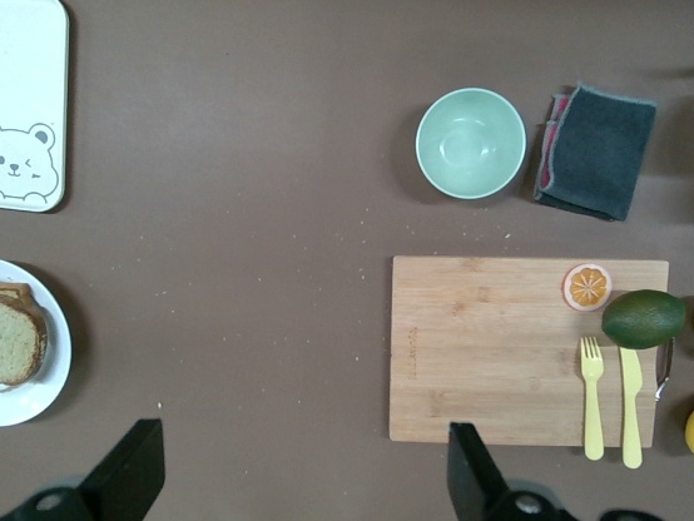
Q1. How far does the camera sit from the spot at (x=30, y=431)? Answer in cm. Round it.
A1. The depth is 66 cm.

Q2. How far does the camera sit from the spot at (x=77, y=19)? Answer in cm. Round it.
A2. The depth is 59 cm.

Q3. How far does the camera sit from the spot at (x=85, y=193)? Answer in cm. Round it.
A3. The depth is 62 cm.

Q4. How far does the camera sit from the spot at (x=373, y=175)? Answer in cm. Round it.
A4. The depth is 59 cm.

Q5. How far does the camera sit from the spot at (x=647, y=43)? Answer in cm. Round it.
A5. The depth is 56 cm.

Q6. How far does the camera sit from the spot at (x=520, y=53)? Answer in cm. Round it.
A6. The depth is 57 cm.

Q7. How far are the spot at (x=520, y=53) and the spot at (x=77, y=19) from each other? Answer in cm. Round it.
A7. Best guess: 54 cm.

